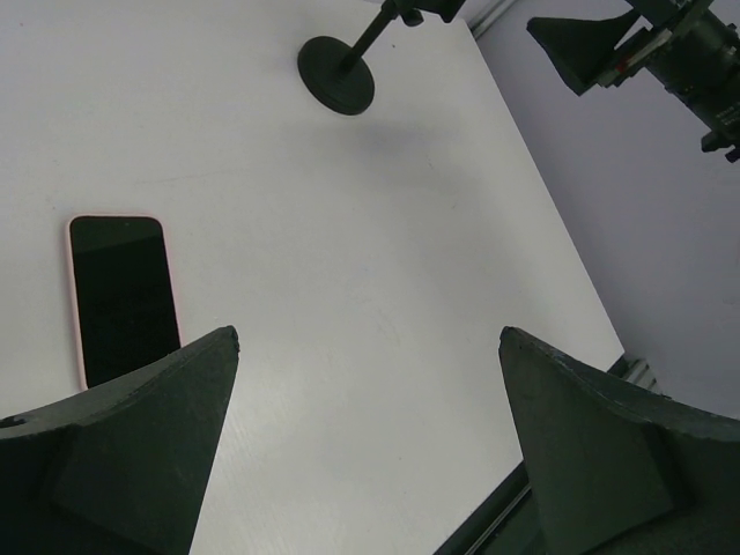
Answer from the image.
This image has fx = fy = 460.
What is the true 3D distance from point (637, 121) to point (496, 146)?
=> 23.7 cm
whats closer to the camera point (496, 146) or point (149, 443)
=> Point (149, 443)
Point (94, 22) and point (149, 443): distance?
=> 48.6 cm
